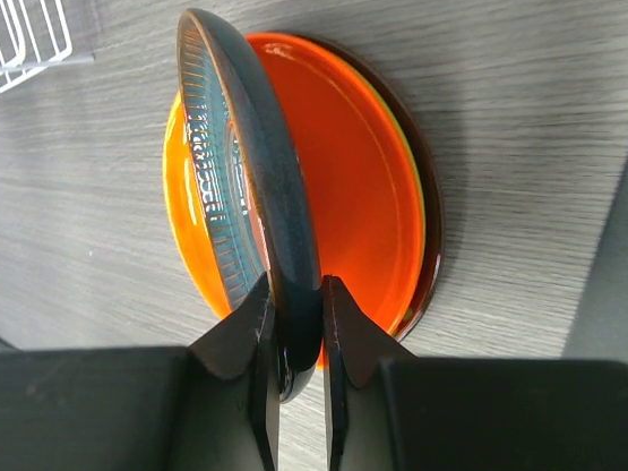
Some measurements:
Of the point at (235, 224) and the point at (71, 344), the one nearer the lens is the point at (235, 224).
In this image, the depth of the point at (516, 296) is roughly 0.17 m.
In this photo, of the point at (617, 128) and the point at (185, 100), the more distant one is the point at (185, 100).
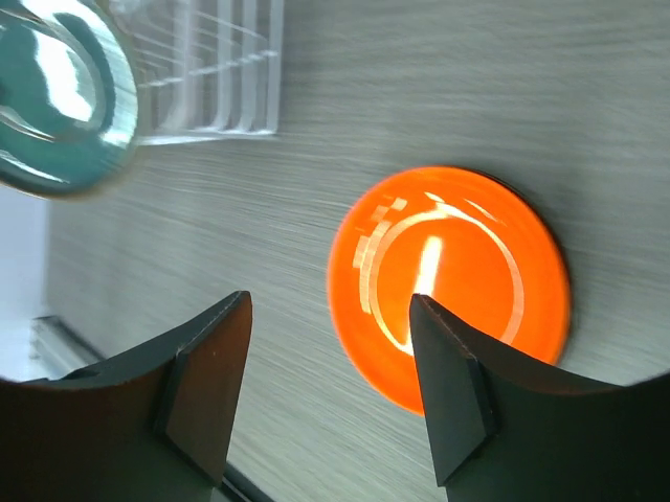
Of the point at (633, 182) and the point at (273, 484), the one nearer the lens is the point at (633, 182).
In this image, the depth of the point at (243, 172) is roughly 0.38 m.
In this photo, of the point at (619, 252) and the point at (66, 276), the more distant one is the point at (66, 276).
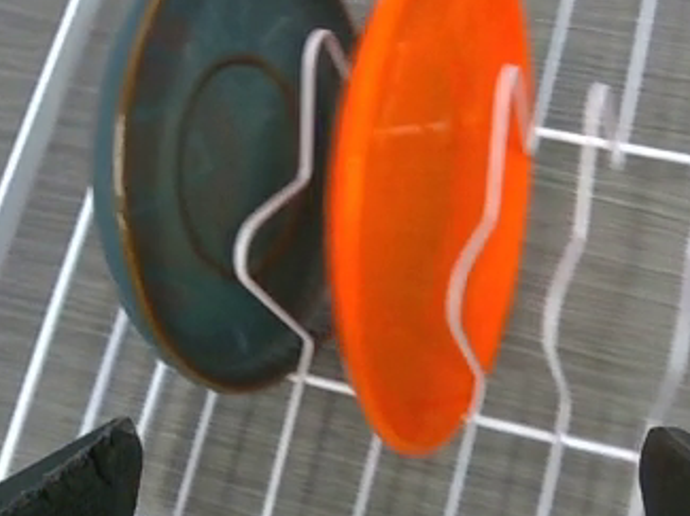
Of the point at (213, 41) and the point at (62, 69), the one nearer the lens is the point at (213, 41).
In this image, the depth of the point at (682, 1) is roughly 0.34 m.
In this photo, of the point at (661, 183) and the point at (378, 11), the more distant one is the point at (661, 183).
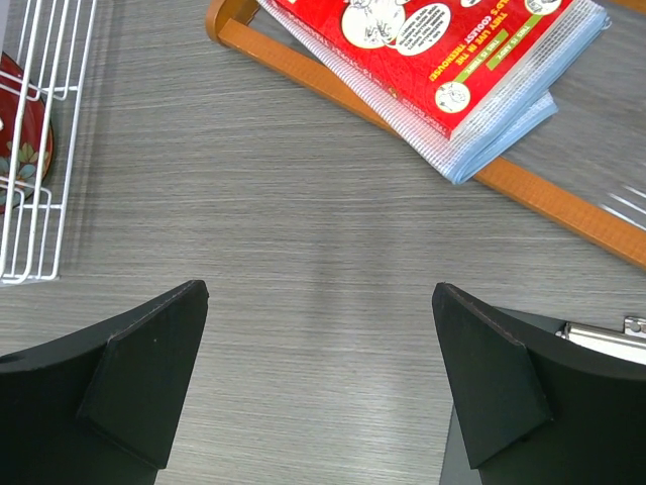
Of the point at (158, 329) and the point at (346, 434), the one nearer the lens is the point at (158, 329).
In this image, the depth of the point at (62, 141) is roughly 0.38 m.
